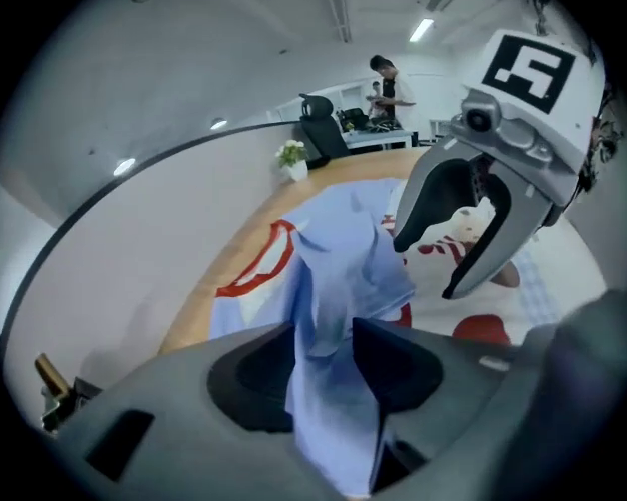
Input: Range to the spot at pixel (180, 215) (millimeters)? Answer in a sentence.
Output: It's about 246mm away.
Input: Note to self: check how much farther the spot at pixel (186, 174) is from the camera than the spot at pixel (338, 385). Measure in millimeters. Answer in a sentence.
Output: The gap is 151mm.
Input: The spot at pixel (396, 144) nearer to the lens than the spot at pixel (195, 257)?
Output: No
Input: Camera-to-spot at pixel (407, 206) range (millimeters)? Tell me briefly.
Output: Close to 118mm.
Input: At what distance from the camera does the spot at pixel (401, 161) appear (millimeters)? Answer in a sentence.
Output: It's 425mm away.
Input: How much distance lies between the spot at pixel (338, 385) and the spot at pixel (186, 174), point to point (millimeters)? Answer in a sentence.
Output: I'd say 422mm.
